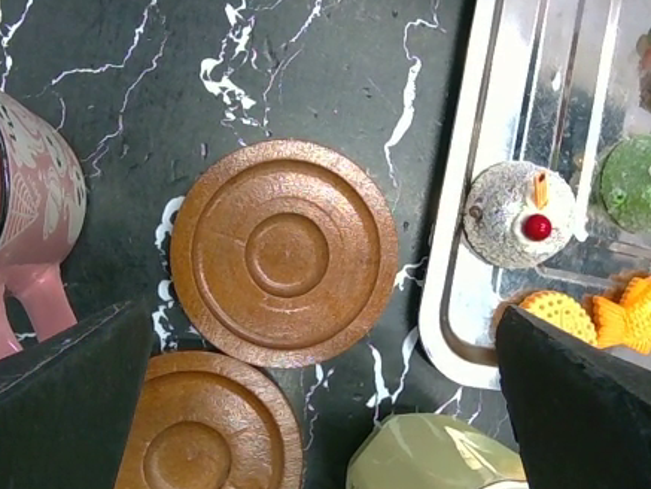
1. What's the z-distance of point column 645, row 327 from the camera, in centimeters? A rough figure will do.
31 cm, roughly.
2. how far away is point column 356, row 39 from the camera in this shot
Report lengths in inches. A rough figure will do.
12 in or so.
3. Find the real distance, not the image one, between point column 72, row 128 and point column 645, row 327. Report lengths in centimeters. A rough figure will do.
Straight line: 31 cm.
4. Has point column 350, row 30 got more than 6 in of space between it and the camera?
Yes.
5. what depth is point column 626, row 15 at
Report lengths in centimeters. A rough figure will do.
About 33 cm from the camera.
